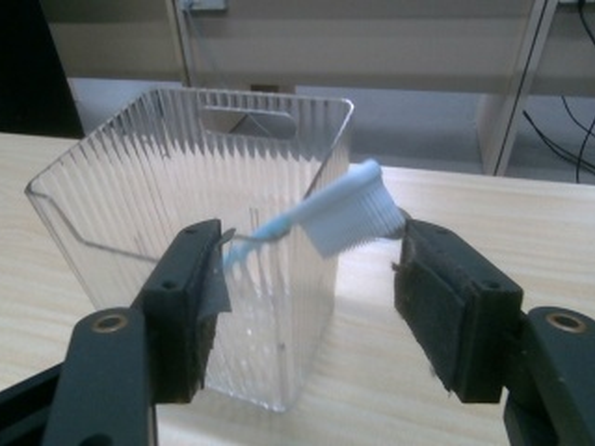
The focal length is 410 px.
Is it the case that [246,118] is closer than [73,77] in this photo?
Yes

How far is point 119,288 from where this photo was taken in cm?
16.4

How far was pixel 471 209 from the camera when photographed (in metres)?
0.309

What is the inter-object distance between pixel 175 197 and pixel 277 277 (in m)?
0.123

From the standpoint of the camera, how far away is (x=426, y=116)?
2.058 meters

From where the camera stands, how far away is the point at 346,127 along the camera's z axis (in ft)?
0.545

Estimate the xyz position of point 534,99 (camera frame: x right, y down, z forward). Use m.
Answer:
(1.119, -0.585, 1.964)

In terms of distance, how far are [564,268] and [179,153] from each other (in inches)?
9.51

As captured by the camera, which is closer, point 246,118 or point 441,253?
point 441,253

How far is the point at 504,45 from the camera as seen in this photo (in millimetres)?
1250

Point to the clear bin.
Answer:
(155, 197)

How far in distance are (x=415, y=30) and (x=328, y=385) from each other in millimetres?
1320

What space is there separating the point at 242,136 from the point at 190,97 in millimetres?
32

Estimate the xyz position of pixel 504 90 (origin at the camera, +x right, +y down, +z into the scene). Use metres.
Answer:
(0.666, -0.428, 1.333)

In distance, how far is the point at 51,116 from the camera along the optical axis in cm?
121.7

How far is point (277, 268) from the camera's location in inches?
5.02

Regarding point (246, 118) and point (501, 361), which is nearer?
point (501, 361)

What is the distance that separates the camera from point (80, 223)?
0.174 metres
